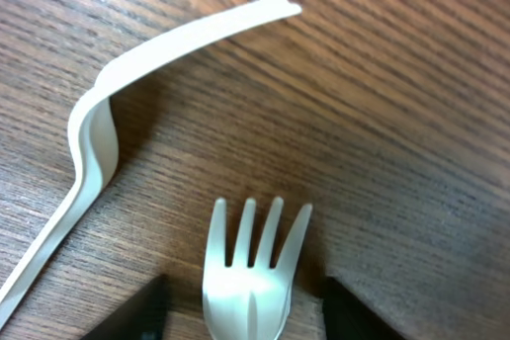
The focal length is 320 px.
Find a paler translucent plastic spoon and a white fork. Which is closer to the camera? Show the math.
Paler translucent plastic spoon: pixel (92, 137), depth ≈ 7.2 cm
White fork: pixel (245, 291), depth ≈ 9.3 cm
Comparison: 7.2 < 9.3
Closer: paler translucent plastic spoon
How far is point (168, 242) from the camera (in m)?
0.09
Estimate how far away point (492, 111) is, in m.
0.09
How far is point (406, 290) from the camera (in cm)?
10.1
